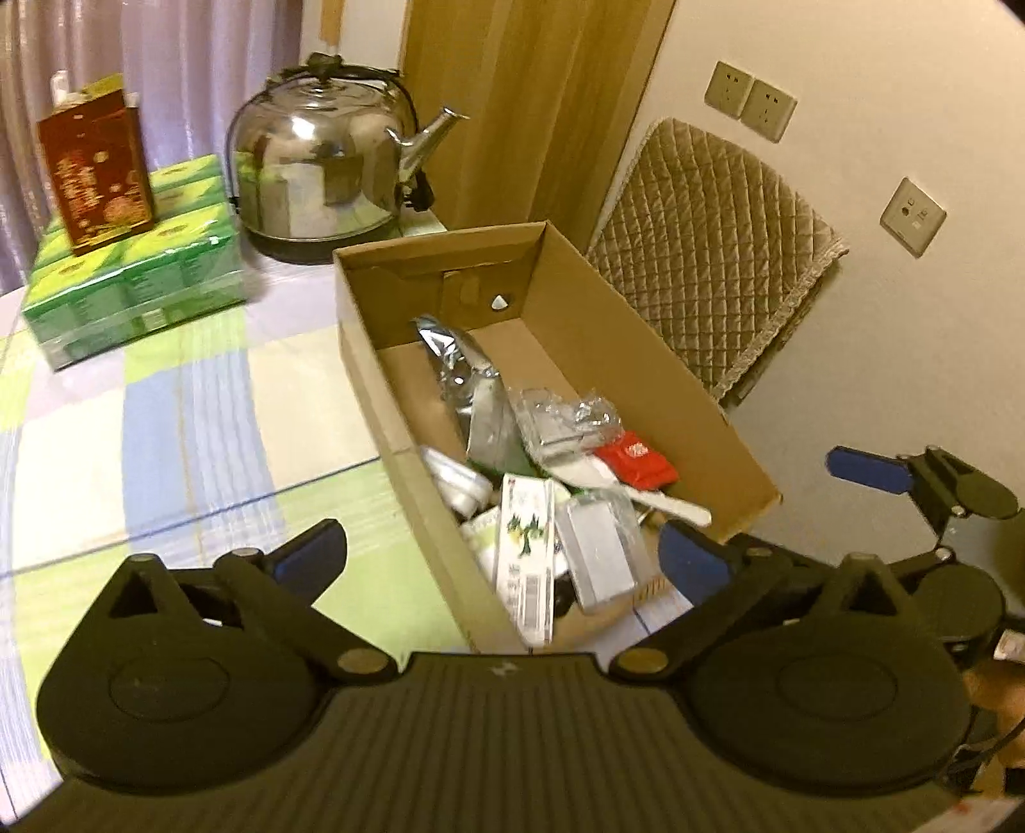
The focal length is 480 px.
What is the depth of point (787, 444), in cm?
75.6
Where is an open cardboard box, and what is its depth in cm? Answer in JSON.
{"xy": [641, 359], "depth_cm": 38.7}
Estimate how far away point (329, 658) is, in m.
0.059
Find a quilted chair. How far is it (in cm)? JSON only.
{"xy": [705, 257], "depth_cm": 72.0}
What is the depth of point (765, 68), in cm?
54.4
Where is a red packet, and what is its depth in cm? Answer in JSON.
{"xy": [635, 459], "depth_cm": 36.4}
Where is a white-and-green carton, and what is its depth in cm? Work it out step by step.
Location: (529, 539)
Edge pixels: (495, 559), (554, 562)
Size in pixels = √((554 − 495)² + (562 − 559)²) = 59 px
Physical size ≈ 3.7 cm
Depth = focal length × physical size / size in pixels = 480 × 3.7 / 59 = 30.1 cm
